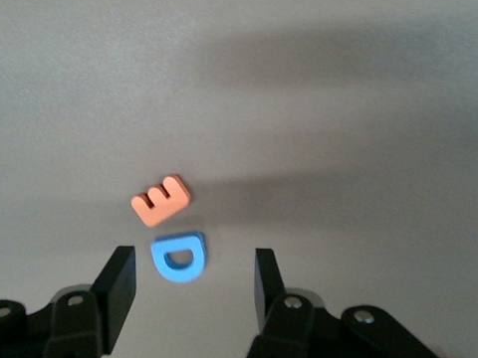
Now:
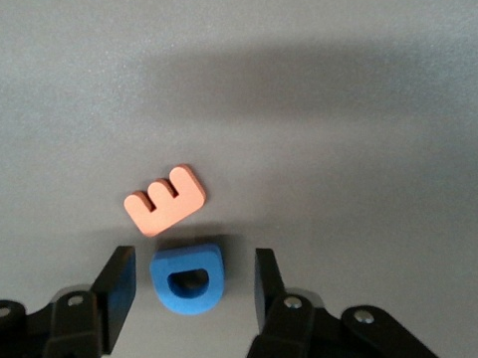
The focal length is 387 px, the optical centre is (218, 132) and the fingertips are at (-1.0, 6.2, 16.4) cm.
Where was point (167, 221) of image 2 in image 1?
[163, 215]
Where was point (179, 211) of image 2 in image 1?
[172, 207]
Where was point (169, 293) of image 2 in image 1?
[163, 266]
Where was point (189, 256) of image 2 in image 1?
[179, 239]
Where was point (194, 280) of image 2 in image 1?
[183, 257]
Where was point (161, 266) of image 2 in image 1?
[158, 247]
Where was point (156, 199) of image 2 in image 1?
[154, 199]
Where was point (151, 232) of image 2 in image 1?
[150, 222]
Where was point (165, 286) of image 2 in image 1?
[160, 261]
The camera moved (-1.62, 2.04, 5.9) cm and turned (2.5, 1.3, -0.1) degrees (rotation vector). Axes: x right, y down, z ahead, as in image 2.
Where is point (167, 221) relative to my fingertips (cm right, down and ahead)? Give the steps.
Same point in image 1: (163, 215)
Lens distortion: small
With the camera's turn undone = (163, 215) rotated by (-2.5, -1.3, 0.1) degrees = (153, 233)
Parallax in x = 153 - 167 = -14 px
Pixels from centre = 153 - 218 = -65 px
Depth = (focal length × move right - pixels from centre × move ahead) / parallax = (387 × (-1.62) - (-65) × 5.9) / (-14) = (-626.94 - (-383.5)) / (-14) = -243.44 / (-14) = 17.4 cm
Right of the camera = (x - centre x) × depth / focal length = (167 - 218) × 17.4 / 387 = -2.3 cm
Down from the camera = (y - centre y) × depth / focal length = (221 - 132) × 17.4 / 387 = 4.0 cm
From the fingertips = (right, down, depth) - fingertips = (-2.3, 4.0, 17.4) - (-1.0, 6.2, 16.4) = (-1.3, -2.2, 1.0) cm
Between the fingers? no
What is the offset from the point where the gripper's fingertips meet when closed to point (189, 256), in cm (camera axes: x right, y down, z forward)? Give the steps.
Same point in image 1: (179, 239)
Lens distortion: small
With the camera's turn undone = (179, 239) rotated by (-2.5, -1.3, 0.1) degrees = (169, 258)
Parallax in x = 169 - 189 = -20 px
Pixels from centre = 169 - 218 = -49 px
Depth = (focal length × move right - pixels from centre × move ahead) / parallax = (387 × (-1.62) - (-49) × 5.9) / (-20) = (-626.94 - (-289.1)) / (-20) = -337.84 / (-20) = 16.9 cm
Right of the camera = (x - centre x) × depth / focal length = (189 - 218) × 16.9 / 387 = -1.3 cm
Down from the camera = (y - centre y) × depth / focal length = (256 - 132) × 16.9 / 387 = 5.4 cm
From the fingertips = (right, down, depth) - fingertips = (-1.3, 5.4, 16.9) - (-1.0, 6.2, 16.4) = (-0.3, -0.8, 0.5) cm
Between the fingers? maybe
